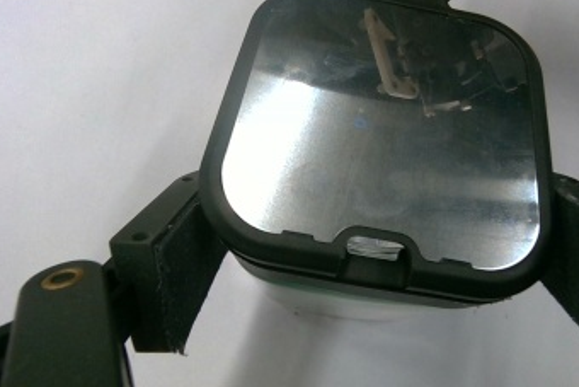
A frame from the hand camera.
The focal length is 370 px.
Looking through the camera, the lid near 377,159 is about 7.4 cm away.
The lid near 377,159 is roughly 6.9 cm across.
